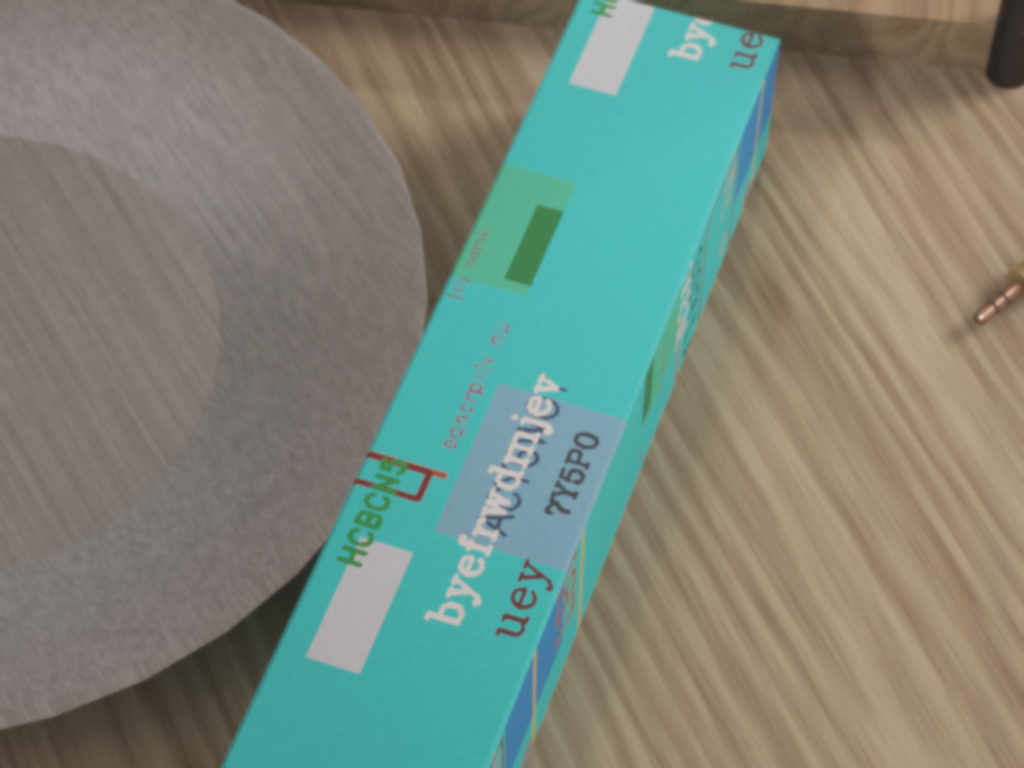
Prompt: Based on this photo, what's the distance between the plug seen at <1002, 296> and the spot at <476, 577> (inches)? Tell me briefly.
Response: I get 5.9in.

Prompt: At what distance from the camera does the plug seen at <1002, 296> appear (inches)? Tell me briefly.
Response: It's 22.0in away.

Prompt: Under 45in from the camera, the spot at <829, 157>? Return a boolean.
Response: True

